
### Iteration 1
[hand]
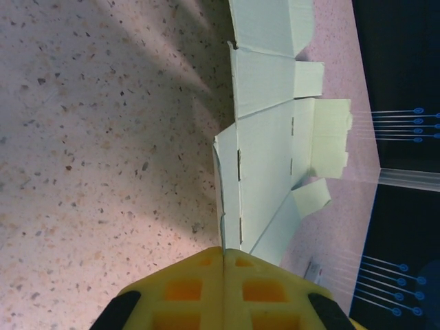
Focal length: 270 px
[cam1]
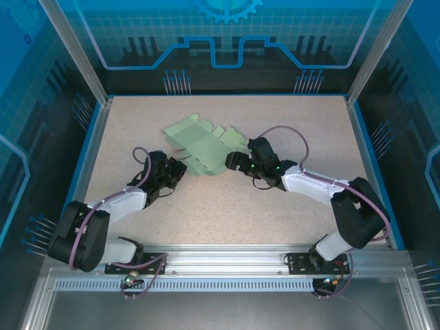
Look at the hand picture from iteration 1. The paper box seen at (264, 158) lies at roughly 207 millimeters from the camera.

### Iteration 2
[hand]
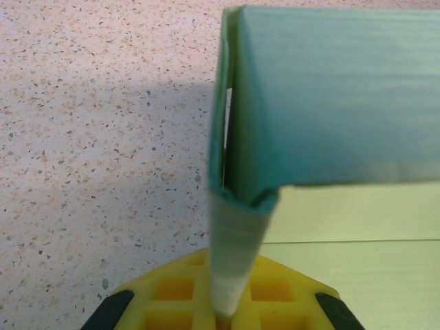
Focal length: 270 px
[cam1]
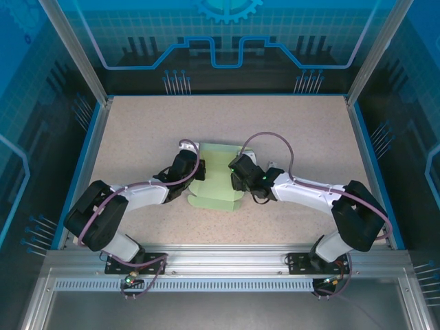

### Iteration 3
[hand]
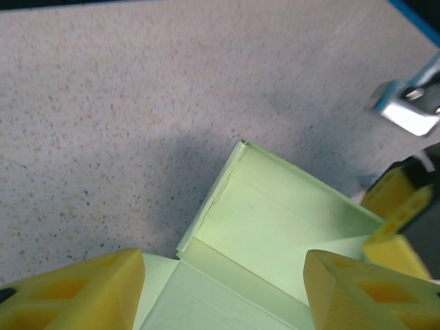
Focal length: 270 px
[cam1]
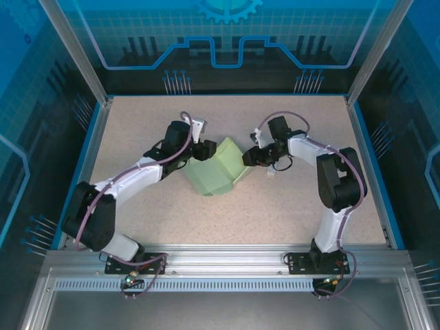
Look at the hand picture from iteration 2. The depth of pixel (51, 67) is 211 millimeters.
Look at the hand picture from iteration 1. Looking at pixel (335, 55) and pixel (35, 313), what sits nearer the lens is pixel (35, 313).
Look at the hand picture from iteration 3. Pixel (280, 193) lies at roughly 214 millimeters from the camera.
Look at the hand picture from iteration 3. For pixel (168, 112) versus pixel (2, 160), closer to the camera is pixel (2, 160).
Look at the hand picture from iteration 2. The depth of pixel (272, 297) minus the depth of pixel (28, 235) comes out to -83 millimeters.
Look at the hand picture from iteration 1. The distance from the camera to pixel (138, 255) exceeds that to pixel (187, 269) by 82 millimeters.
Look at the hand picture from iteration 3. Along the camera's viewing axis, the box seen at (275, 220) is 219 millimeters out.
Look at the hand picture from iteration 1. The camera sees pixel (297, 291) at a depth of 63 millimeters.
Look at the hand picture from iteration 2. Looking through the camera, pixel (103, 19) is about 245 millimeters away.
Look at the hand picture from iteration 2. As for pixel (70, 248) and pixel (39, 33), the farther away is pixel (39, 33).
